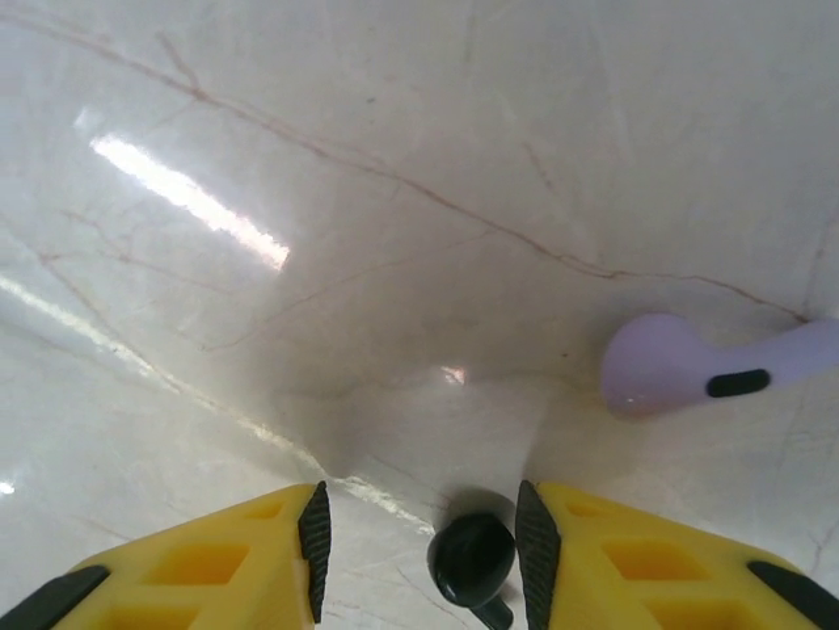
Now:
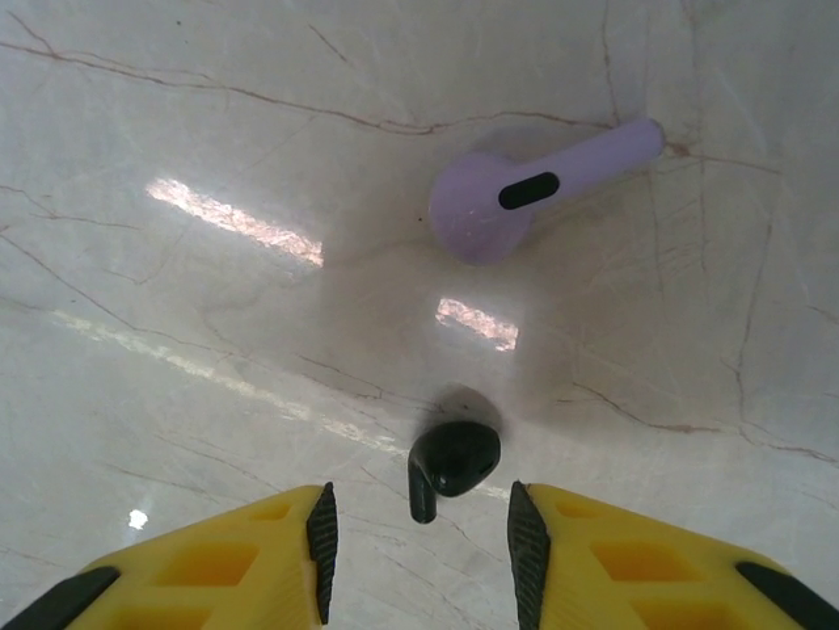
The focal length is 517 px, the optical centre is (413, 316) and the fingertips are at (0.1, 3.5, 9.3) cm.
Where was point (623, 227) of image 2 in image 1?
[766, 404]
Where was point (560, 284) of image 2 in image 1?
[683, 441]
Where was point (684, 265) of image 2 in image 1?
[811, 448]
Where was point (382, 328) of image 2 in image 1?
[479, 446]
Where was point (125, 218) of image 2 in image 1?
[216, 280]
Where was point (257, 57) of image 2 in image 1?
[450, 158]
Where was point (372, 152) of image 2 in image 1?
[541, 281]
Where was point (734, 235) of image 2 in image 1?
out of view
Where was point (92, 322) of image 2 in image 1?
[130, 376]
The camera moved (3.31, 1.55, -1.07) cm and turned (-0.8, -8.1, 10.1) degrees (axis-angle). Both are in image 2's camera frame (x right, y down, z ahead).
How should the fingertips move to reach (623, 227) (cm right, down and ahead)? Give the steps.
In image 1: (766, 404)
Lens distortion: small
Without the rotation = (766, 404) rotated by (0.8, 8.1, -10.1) degrees = (896, 329)
Disparity in x = 896 - 623 = 273 px
Pixels from centre = 896 - 413 = 483 px
Depth = (focal length * move right - pixels from centre * move ahead) / disparity = (517 * 3.31 - 483 * (-1.07)) / 273 = (1711.27 - (-516.81)) / 273 = 2228.08 / 273 = 8.2 cm
Right of the camera = (x - centre x) * depth / focal length = (623 - 413) * 8.2 / 517 = 3.3 cm
Down from the camera = (y - centre y) * depth / focal length = (227 - 316) * 8.2 / 517 = -1.4 cm
Offset = (right, down, depth) - fingertips = (3.3, -1.4, 8.2) - (0.1, 3.5, 9.3) = (3.2, -4.9, -1.1) cm
Between the fingers? no
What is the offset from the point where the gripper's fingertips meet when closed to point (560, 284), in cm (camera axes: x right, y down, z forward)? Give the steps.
In image 1: (683, 441)
Lens distortion: small
Without the rotation = (683, 441) rotated by (0.8, 8.1, -10.1) degrees = (802, 384)
Disparity in x = 802 - 560 = 242 px
Pixels from centre = 802 - 413 = 389 px
Depth = (focal length * move right - pixels from centre * move ahead) / disparity = (517 * 3.31 - 389 * (-1.07)) / 242 = (1711.27 - (-416.23)) / 242 = 2127.5 / 242 = 8.8 cm
Right of the camera = (x - centre x) * depth / focal length = (560 - 413) * 8.8 / 517 = 2.5 cm
Down from the camera = (y - centre y) * depth / focal length = (284 - 316) * 8.8 / 517 = -0.5 cm
Offset = (right, down, depth) - fingertips = (2.5, -0.5, 8.8) - (0.1, 3.5, 9.3) = (2.4, -4.0, -0.5) cm
Between the fingers? no
